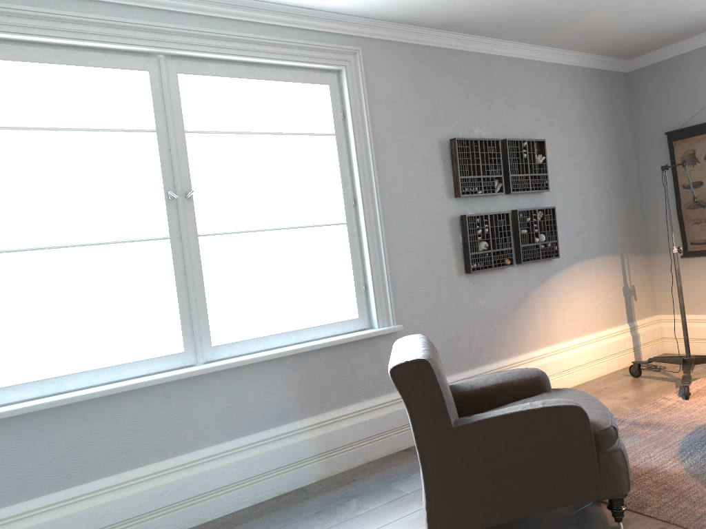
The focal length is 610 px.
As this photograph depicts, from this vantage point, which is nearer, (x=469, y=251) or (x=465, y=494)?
(x=465, y=494)

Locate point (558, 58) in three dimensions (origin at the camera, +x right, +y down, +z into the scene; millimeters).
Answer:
(1719, -1686, 5106)

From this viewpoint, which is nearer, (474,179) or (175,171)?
(175,171)

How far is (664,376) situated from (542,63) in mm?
2698

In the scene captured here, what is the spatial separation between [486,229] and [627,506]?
2.19 metres

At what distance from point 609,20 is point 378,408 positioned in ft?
10.7

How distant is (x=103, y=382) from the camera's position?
2.93 m

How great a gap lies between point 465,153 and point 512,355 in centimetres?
153

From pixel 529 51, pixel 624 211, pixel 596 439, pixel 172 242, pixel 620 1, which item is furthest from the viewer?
pixel 624 211

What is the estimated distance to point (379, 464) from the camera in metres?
3.62

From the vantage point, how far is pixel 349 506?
306 centimetres

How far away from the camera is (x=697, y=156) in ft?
17.3

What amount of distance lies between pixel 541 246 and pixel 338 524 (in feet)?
9.14

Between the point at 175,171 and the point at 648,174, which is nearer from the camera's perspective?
the point at 175,171

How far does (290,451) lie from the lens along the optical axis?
3391mm

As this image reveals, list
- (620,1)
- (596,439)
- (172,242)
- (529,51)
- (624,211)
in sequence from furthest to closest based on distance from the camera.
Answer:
(624,211) → (529,51) → (620,1) → (172,242) → (596,439)

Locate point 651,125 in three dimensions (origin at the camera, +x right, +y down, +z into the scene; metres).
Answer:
(2.74, -1.24, 5.62)

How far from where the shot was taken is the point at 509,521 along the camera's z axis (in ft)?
8.76

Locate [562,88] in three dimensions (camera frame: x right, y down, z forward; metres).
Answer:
(1.76, -1.45, 5.15)

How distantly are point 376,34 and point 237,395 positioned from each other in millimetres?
2444

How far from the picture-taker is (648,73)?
5.59m

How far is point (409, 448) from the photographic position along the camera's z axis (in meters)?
3.84

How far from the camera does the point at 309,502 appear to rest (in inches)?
125
